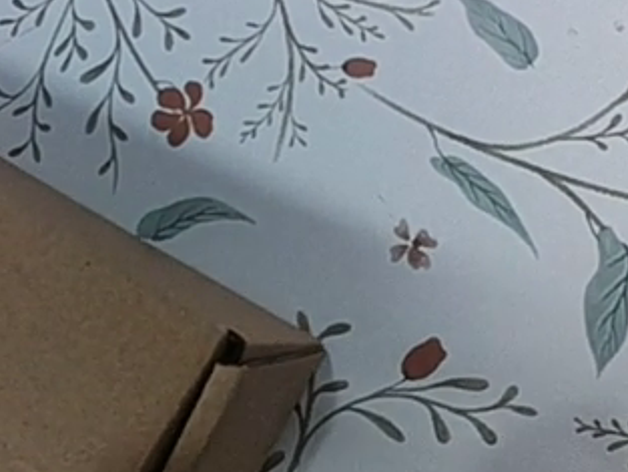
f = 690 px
From where the camera stands, is the surface at column 273, row 396 or the surface at column 297, row 117 closer? Return JSON. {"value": "surface at column 273, row 396"}
how far between the surface at column 271, row 101 and the surface at column 436, row 392
In centimetres, please. Round it. Return JSON. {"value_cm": 8}
the depth at the surface at column 271, row 101, in centimetres? Round it. Return JSON. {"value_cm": 17}
